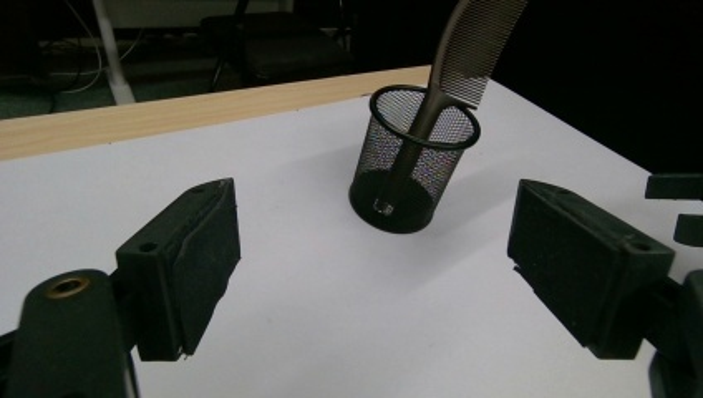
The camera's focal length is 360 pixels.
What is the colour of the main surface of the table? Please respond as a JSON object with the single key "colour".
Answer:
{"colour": "white"}
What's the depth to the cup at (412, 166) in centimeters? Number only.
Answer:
27.3
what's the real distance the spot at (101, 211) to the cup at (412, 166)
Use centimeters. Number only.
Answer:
24.1
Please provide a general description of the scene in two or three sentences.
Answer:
A black mesh holder containing a dark comb stands on a white tabletop with a light wood-coloured edge. Two black gripper jaws are visible in the foreground, one on each side. The background is dim, with a dark chair and some cables partly visible.
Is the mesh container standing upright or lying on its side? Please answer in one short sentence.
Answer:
The mesh container is standing upright.
